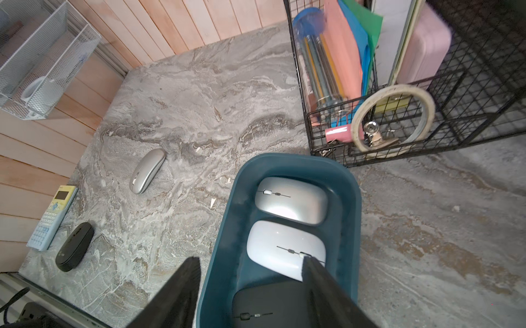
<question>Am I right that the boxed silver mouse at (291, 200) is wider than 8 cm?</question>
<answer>nope</answer>
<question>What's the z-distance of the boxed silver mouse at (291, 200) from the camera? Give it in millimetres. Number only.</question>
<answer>269</answer>
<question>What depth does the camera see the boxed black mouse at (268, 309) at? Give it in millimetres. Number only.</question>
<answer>228</answer>
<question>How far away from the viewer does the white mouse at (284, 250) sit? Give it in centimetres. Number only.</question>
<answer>24.5</answer>
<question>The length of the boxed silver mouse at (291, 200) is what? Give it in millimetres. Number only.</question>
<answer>107</answer>
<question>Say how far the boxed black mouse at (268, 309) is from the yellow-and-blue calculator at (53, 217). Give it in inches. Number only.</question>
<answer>24.6</answer>
